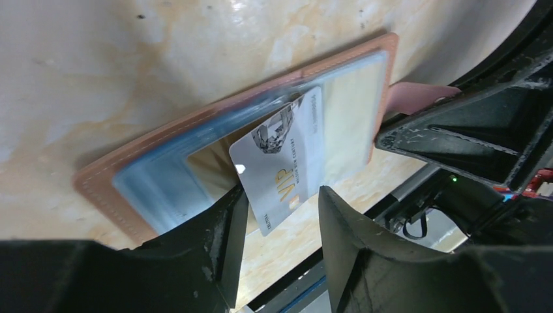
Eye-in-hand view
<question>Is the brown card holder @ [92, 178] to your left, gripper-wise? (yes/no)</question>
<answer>Yes</answer>
